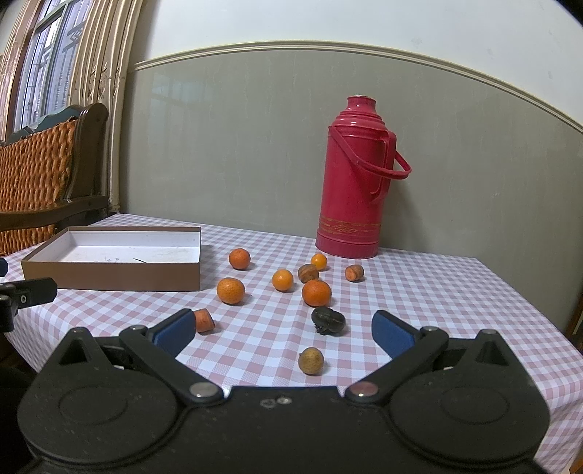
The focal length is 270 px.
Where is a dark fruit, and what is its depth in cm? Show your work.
Location: (328, 320)
Edges: (311, 314), (343, 329)
Size in pixels = √((343 − 311)² + (329 − 314)²) = 35 px
Real size ≈ 4.3 cm
Distance = focal length × real size / size in pixels = 270 × 4.3 / 35 = 33.2 cm
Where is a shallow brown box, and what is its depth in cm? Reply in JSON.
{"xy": [109, 279], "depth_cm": 34.6}
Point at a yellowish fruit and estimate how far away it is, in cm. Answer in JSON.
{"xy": [311, 360], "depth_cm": 24.1}
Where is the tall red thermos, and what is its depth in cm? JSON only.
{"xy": [355, 178], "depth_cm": 54.9}
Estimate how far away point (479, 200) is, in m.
0.627
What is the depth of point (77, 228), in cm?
48.3
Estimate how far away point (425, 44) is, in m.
0.549
